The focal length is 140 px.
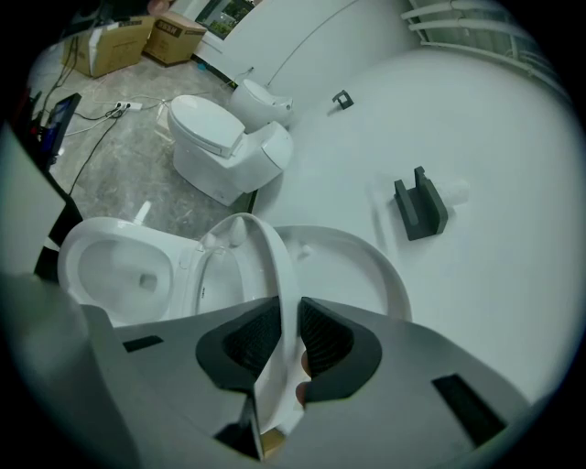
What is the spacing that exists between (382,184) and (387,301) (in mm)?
405

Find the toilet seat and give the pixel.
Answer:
(281, 270)

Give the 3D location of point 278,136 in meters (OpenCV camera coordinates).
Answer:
(-0.079, -0.479, 0.611)

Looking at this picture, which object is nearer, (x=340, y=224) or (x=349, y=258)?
(x=349, y=258)

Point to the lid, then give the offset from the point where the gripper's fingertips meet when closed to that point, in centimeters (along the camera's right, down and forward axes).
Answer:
(352,265), offset (10.3, 0.3, 10.6)

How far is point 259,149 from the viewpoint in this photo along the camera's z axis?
0.559m

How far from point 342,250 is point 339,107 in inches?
49.21

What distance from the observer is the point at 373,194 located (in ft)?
1.407

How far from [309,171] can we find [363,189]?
37.2cm

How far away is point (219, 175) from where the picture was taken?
0.733m

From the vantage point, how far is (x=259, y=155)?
57.0 cm

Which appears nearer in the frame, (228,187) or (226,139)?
(226,139)

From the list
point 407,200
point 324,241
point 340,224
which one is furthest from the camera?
point 340,224

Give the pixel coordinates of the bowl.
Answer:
(110, 228)

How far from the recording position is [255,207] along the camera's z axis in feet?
3.437

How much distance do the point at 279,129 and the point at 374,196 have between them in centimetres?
59.2

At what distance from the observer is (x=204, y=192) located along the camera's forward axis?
33.28 inches

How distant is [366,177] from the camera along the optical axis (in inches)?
18.62

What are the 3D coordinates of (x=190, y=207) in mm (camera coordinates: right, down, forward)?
(-670, -152, 761)

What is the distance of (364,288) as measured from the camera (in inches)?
7.54
